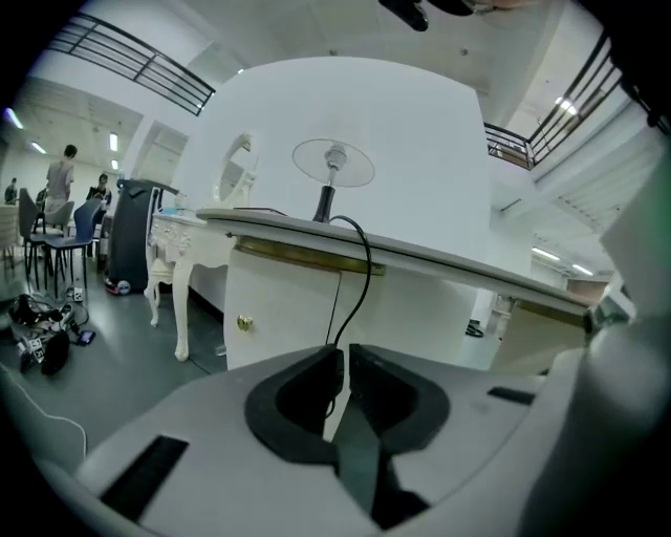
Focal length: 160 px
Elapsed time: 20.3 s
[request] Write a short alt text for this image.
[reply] Gripper jaws in front of a table lamp in a large white room.
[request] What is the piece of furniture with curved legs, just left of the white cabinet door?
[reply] It is an ornate white table.
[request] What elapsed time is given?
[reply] 20.3 s
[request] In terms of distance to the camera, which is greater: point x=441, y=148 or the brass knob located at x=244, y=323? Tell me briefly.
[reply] point x=441, y=148
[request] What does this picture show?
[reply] A wide-angle view past a gripper's dark jaws shows a lamp with a black cord on a table, in a large indoor space with chairs and people in the background.
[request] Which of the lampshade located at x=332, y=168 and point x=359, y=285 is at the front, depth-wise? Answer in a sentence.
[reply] Point x=359, y=285 sits closer.
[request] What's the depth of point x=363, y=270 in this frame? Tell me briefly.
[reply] Somewhere near 27.9 centimetres.
